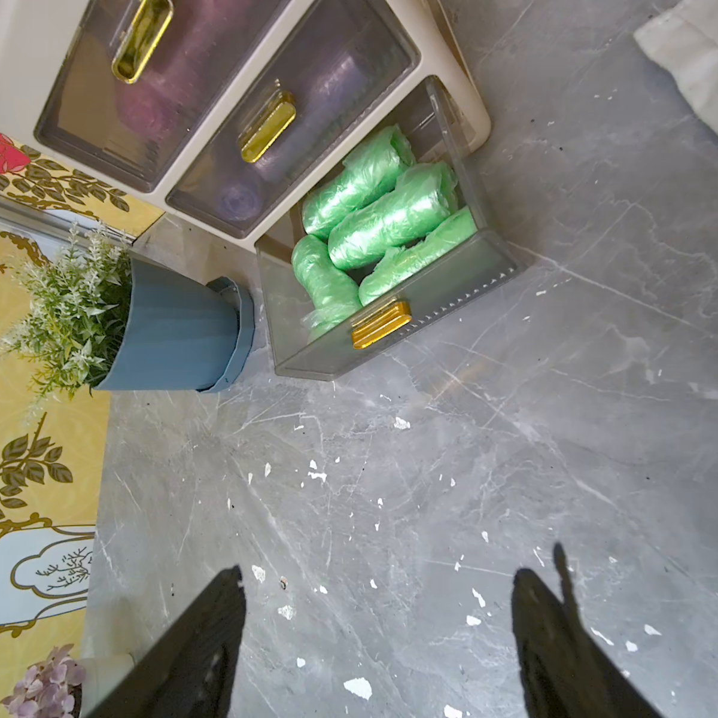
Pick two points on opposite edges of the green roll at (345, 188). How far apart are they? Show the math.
Real size ~ 10.4 cm
Edge pixels: (303, 221), (408, 142)
Size in the image = sqrt((408 - 303)**2 + (221 - 142)**2) = 131 px
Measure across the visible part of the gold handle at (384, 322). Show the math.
Real size ~ 4.7 cm
Edge pixels: (352, 342), (409, 308)
Size in the image = sqrt((409 - 352)**2 + (342 - 308)**2) = 66 px
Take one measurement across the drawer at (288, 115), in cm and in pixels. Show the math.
Real size ~ 6.2 cm
Edge pixels: (254, 82), (326, 153)
Size in the image = sqrt((326 - 254)**2 + (153 - 82)**2) = 101 px
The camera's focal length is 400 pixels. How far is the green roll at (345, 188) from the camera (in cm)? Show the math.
Distance = focal length * real size / size in the image = 400 * 10.4 / 131 = 31.8 cm
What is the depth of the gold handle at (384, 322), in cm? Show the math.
Distance = focal length * real size / size in the image = 400 * 4.7 / 66 = 28.5 cm
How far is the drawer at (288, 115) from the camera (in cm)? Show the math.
Distance = focal length * real size / size in the image = 400 * 6.2 / 101 = 24.6 cm
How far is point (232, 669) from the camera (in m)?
0.092
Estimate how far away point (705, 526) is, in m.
0.193
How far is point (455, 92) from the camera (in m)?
0.264
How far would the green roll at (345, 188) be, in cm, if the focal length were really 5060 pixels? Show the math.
Distance = focal length * real size / size in the image = 5060 * 10.4 / 131 = 401.7 cm
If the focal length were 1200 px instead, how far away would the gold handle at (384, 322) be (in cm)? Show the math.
Distance = focal length * real size / size in the image = 1200 * 4.7 / 66 = 85.5 cm
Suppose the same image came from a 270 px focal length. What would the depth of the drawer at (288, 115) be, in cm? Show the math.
Distance = focal length * real size / size in the image = 270 * 6.2 / 101 = 16.6 cm
